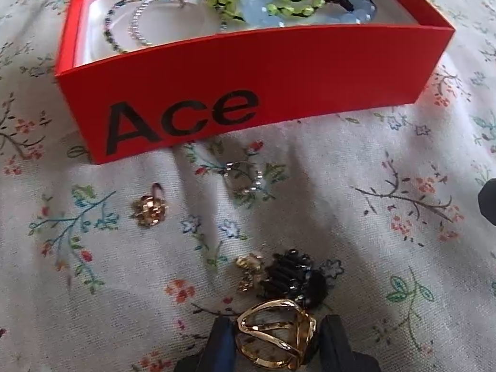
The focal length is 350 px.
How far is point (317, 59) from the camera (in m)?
0.135
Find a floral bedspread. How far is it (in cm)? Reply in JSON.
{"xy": [447, 339], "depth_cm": 12.4}
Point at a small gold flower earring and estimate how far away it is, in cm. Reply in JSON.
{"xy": [149, 211], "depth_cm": 14.3}
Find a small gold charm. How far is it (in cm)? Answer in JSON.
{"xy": [249, 270], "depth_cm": 14.1}
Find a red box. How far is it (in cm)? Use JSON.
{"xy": [271, 73], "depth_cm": 13.5}
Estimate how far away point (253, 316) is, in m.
0.125
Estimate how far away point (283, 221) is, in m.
0.150
